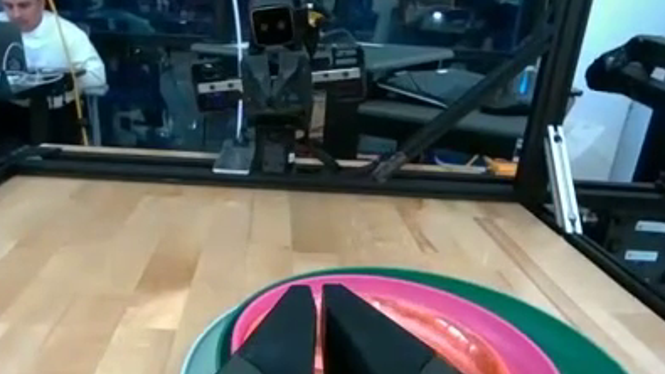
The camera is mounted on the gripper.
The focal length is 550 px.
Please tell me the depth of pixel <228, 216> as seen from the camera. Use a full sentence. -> The depth of pixel <228, 216> is 64.7 centimeters.
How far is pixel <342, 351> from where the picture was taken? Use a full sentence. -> Looking through the camera, pixel <342, 351> is about 8.4 centimeters away.
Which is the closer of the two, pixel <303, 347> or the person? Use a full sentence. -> Measured from the camera, the closer of pixel <303, 347> and the person is pixel <303, 347>.
